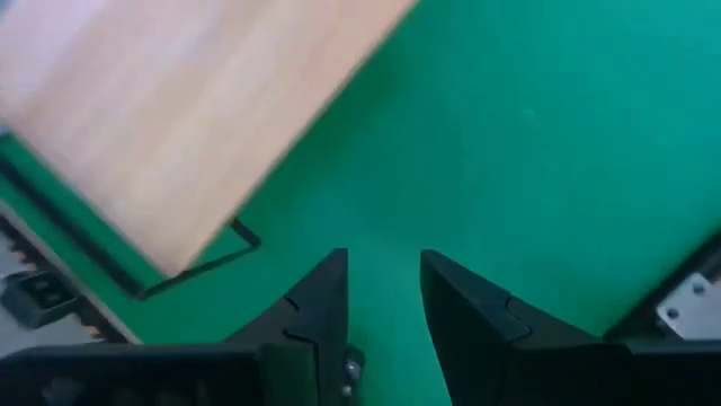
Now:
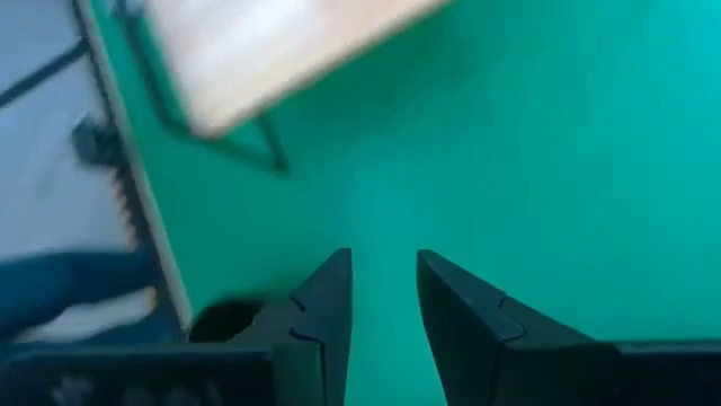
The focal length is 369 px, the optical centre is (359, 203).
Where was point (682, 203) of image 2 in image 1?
[630, 135]
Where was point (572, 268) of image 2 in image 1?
[560, 227]
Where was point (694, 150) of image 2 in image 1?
[624, 83]
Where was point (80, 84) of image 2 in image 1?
out of view
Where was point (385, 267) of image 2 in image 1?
[395, 291]
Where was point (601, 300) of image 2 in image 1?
[592, 245]
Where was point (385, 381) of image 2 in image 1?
[435, 392]
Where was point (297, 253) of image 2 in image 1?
hidden
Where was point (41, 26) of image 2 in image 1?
out of view
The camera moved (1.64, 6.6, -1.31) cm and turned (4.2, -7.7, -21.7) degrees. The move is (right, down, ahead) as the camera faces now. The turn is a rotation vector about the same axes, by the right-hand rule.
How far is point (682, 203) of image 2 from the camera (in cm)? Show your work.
In image 1: (630, 135)
Lens distortion: small
With the camera's turn undone = (630, 135) rotated by (-4.2, 7.7, 21.7) degrees = (716, 283)
Parallax in y = 283 − 203 = 80 px
Pixels from centre = 283 − 203 = 80 px
Depth = (focal length × move down − pixels from centre × move ahead) / parallax = (369 × 6.6 − 80 × (-1.31)) / 80 = (2435.4 − (-104.8)) / 80 = 2540.2 / 80 = 31.8 cm
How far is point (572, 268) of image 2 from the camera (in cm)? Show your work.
In image 1: (560, 227)
Lens distortion: small
With the camera's turn undone = (560, 227) rotated by (-4.2, 7.7, 21.7) degrees = (601, 347)
Parallax in y = 347 − 268 = 79 px
Pixels from centre = 347 − 203 = 144 px
Depth = (focal length × move down − pixels from centre × move ahead) / parallax = (369 × 6.6 − 144 × (-1.31)) / 79 = (2435.4 − (-188.64)) / 79 = 2624.04 / 79 = 33.2 cm
